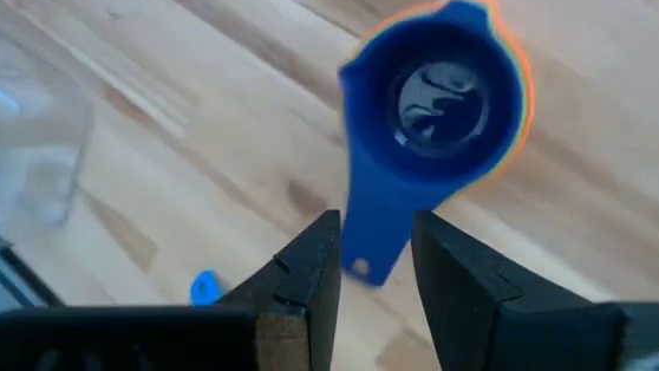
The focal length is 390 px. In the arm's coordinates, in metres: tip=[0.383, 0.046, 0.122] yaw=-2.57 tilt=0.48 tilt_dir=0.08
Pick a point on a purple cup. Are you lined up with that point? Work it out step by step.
Purple cup: pixel (438, 123)
Going straight down, the gripper lands at: (433, 182)
Gap right in the picture: about -0.007 m
Gap up in the picture: about 0.025 m
Picture right, in the arm's axes = (cos(yaw), sin(yaw)) = (cos(-2.57), sin(-2.57)) = (-0.841, -0.541)
Picture up, in the arm's axes = (-sin(yaw), cos(yaw)) = (0.541, -0.841)
Move = gap right * picture right + gap up * picture up = -0.007 * (-0.841, -0.541) + 0.025 * (0.541, -0.841) = (0.019, -0.017) m
Goal = tip + move = (0.383, 0.046) + (0.019, -0.017) = (0.402, 0.029) m
Length of the move = sqrt(0.019^2 + (-0.017)^2) = 0.025 m
Lined up (within 0.02 m)? 0.025 >= 0.02, so no
